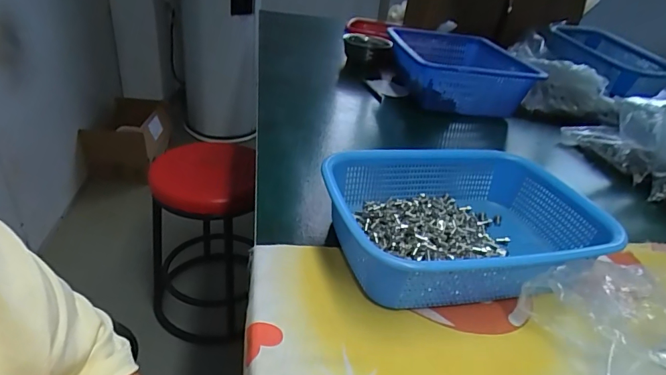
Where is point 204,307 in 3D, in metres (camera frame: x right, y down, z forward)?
(-0.369, 0.342, 1.208)

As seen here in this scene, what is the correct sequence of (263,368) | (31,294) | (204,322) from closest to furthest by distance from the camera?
(31,294)
(263,368)
(204,322)

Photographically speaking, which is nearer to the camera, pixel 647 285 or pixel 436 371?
pixel 436 371

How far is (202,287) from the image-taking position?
5.084 ft

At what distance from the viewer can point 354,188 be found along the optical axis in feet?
1.69

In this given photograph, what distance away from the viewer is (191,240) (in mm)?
1427

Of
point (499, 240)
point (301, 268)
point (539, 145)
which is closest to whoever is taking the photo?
point (301, 268)

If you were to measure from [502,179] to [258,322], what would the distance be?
1.191ft

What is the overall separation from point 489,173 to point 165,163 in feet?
2.79

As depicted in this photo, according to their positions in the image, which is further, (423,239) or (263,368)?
(423,239)

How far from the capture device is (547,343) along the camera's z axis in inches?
14.51

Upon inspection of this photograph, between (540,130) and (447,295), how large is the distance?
58.8 centimetres

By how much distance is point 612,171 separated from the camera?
28.08 inches

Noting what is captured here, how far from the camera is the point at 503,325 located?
1.277 feet

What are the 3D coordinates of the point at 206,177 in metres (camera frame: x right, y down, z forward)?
(-0.317, -0.026, 1.056)

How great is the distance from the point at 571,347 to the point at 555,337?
0.047 ft

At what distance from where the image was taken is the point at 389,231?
466mm

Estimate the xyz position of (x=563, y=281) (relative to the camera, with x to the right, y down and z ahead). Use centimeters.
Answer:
(22.0, 9.0, 40.3)

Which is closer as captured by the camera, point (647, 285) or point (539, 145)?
point (647, 285)

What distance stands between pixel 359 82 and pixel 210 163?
43.6 cm

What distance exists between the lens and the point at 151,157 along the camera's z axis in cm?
204.4

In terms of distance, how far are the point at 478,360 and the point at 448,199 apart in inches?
9.31

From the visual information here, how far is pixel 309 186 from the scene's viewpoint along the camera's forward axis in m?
0.56
